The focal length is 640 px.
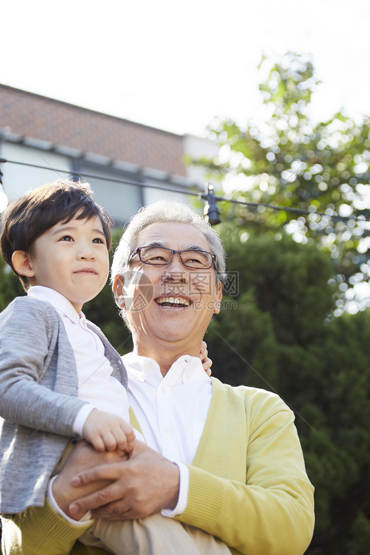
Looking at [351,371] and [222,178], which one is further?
[222,178]

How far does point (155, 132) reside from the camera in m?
14.9

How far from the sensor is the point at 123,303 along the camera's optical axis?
8.85 ft

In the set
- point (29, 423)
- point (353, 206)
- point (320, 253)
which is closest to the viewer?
point (29, 423)

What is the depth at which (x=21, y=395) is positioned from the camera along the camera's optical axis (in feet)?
5.34

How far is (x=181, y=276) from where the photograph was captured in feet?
8.32

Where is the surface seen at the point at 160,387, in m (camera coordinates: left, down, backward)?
(0.08, 0.39, -2.24)

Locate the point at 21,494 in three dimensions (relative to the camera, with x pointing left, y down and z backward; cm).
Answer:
(43, 57, -167)

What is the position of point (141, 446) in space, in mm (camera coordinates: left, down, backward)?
(117, 460, -1729)

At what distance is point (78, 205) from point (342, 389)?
3992 millimetres

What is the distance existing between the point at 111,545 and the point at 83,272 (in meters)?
0.83

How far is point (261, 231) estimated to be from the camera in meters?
9.73

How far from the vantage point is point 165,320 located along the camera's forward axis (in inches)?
97.4

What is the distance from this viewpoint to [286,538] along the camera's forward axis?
6.06 ft

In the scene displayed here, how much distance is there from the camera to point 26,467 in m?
1.69

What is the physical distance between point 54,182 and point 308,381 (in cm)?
390

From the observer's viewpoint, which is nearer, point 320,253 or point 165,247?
point 165,247

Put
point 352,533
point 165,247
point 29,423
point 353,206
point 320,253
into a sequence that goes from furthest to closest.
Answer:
point 353,206
point 320,253
point 352,533
point 165,247
point 29,423

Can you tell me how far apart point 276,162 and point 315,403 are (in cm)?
587

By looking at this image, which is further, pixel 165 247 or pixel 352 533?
pixel 352 533

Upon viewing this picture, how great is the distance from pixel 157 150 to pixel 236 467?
1339 centimetres

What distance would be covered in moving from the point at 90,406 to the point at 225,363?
12.5 feet

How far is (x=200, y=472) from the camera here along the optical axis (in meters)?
1.76
